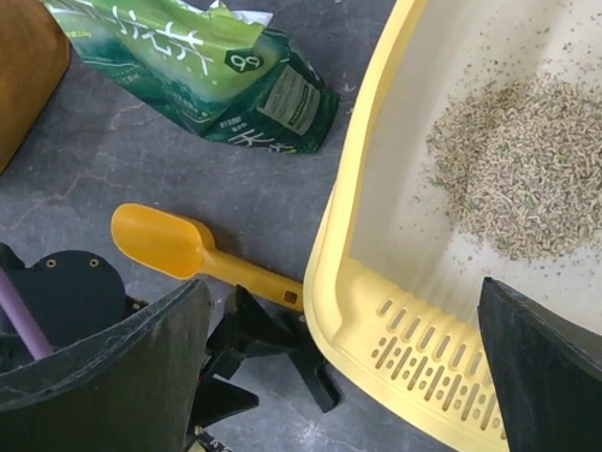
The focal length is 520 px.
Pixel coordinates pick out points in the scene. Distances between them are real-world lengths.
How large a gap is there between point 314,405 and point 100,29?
0.375 meters

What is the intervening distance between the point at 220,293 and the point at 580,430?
48.1cm

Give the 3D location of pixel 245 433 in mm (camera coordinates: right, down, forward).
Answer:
(-53, 202, 508)

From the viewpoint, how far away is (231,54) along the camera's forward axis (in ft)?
1.120

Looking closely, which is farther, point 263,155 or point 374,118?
point 263,155

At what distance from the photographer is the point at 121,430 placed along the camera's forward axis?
0.095 m

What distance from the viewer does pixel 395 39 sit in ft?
1.059

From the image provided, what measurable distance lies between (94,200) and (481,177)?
464 mm

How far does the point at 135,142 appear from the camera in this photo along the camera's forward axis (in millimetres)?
634

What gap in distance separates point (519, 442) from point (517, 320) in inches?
1.07

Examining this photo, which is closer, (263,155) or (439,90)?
(439,90)

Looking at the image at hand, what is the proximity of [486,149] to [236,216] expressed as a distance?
26.2cm

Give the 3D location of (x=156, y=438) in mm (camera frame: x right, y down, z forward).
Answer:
(-30, 44, 111)

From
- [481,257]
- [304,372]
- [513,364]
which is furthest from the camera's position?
[304,372]

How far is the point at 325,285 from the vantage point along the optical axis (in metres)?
0.373

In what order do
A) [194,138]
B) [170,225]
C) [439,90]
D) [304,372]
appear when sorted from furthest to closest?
1. [194,138]
2. [170,225]
3. [304,372]
4. [439,90]

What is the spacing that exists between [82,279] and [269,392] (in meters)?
0.251

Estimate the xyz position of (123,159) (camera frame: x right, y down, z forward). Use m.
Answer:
(-0.210, -0.079, 0.639)

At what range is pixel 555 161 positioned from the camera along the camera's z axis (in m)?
0.380

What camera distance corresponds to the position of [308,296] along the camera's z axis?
1.308 feet

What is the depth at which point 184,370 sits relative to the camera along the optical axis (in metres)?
0.129

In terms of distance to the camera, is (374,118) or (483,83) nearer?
(374,118)

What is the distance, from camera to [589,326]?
37.2 cm
